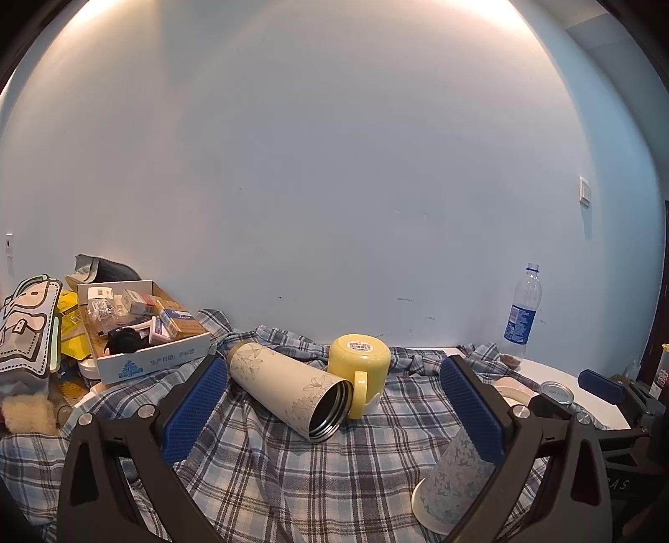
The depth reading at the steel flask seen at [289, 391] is 25 centimetres.
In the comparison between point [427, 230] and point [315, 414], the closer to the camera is point [315, 414].
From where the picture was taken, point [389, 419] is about 31 centimetres away.
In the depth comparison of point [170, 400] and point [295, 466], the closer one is point [170, 400].
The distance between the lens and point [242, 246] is 46 centimetres.
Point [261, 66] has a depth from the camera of 38 centimetres.
